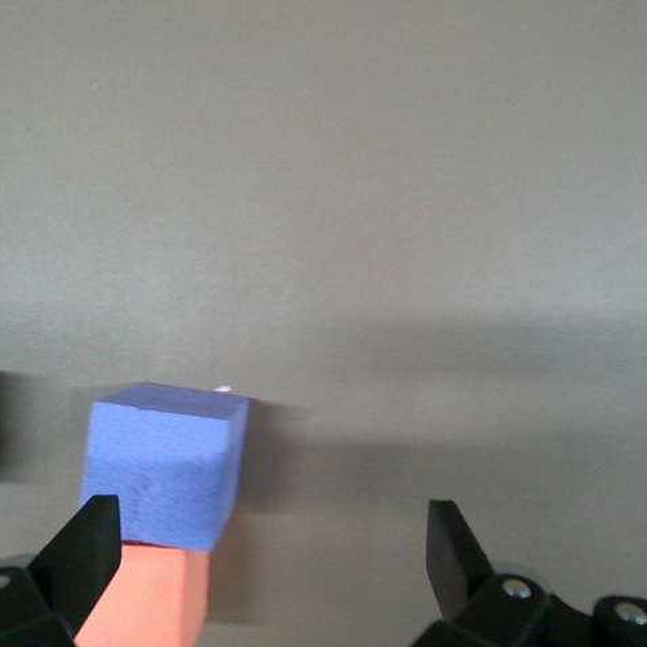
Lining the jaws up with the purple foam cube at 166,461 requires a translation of 5.0 cm to the left and 0.1 cm up.
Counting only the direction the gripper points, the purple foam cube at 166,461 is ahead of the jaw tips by 5.7 cm.
